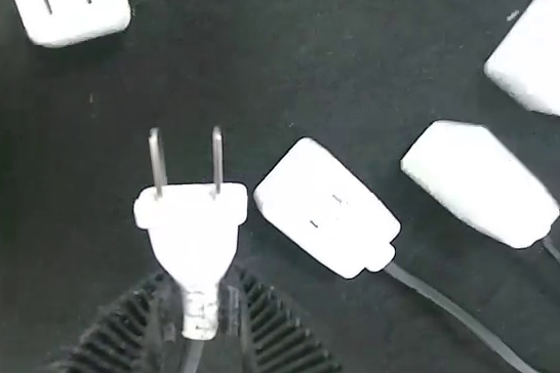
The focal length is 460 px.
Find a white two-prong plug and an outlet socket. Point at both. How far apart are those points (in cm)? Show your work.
White two-prong plug: pixel (192, 220), depth ≈ 10.6 cm
Outlet socket: pixel (69, 4), depth ≈ 13.7 cm
Offset in the image plane ≈ 7.4 cm
Depth offset = 13.7 − 10.6 = 3.1 cm
Total distance = √(offset in the image plane² + depth offset²) = √(7.4² + 3.1²) = 8.0 cm
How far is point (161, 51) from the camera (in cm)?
16.1
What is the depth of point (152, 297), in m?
0.109
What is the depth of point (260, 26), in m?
0.160
